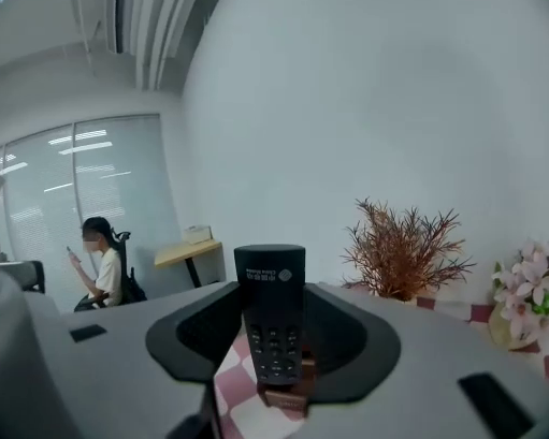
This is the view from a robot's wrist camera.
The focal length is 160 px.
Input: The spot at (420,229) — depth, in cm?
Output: The depth is 25.6 cm.
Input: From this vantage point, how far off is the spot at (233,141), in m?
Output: 0.767 m or so.
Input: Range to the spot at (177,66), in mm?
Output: Looks like 1443 mm.
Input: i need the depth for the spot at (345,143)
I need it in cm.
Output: The camera is 35.2 cm from the spot at (345,143).
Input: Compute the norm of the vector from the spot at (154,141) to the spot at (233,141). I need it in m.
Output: About 1.439 m.
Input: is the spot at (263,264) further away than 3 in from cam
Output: yes
